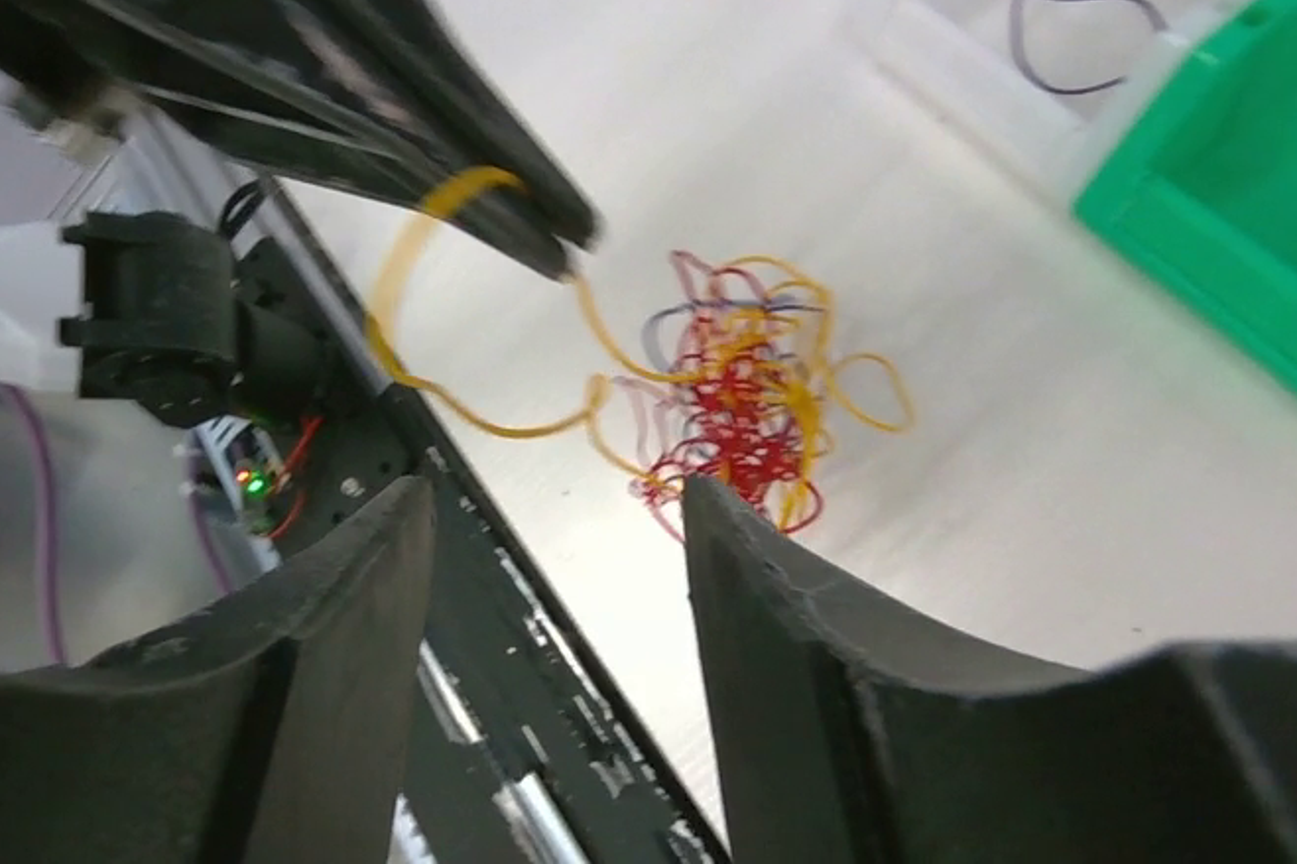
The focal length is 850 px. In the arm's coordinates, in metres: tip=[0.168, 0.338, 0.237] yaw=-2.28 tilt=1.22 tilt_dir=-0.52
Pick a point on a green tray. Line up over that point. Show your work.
Green tray: pixel (1242, 195)
Spot straight below the gripper: (813, 578)
Gap right in the picture ≈ 0.164 m
Gap up in the picture ≈ 0.130 m
Picture right, in the arm's axes = (cos(yaw), sin(yaw)) = (cos(-2.28), sin(-2.28)) = (-0.651, -0.759)
Picture up, in the arm's axes = (-sin(yaw), cos(yaw)) = (0.759, -0.651)
Move = gap right * picture right + gap up * picture up = 0.164 * (-0.651, -0.759) + 0.130 * (0.759, -0.651) = (-0.008, -0.209) m
Goal = tip + move = (0.168, 0.338) + (-0.008, -0.209) = (0.160, 0.129) m
Distance to move = sqrt((-0.008)^2 + (-0.209)^2) = 0.209 m
Lined up before the move (within 0.02 m)? 0.209 >= 0.02, so no
